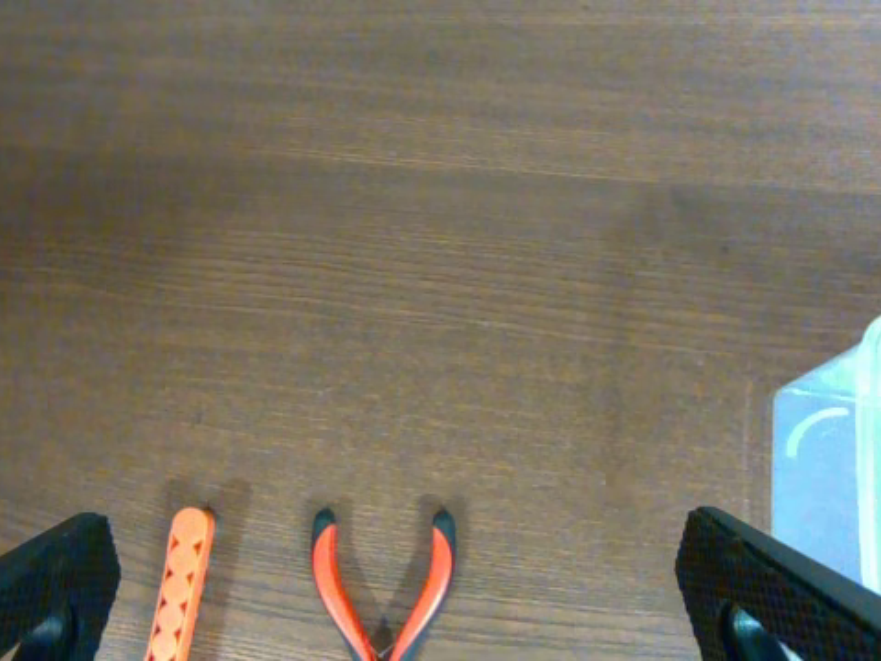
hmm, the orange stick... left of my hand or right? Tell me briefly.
Left, as far as I can tell.

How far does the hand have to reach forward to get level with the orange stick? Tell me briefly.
158 mm more.

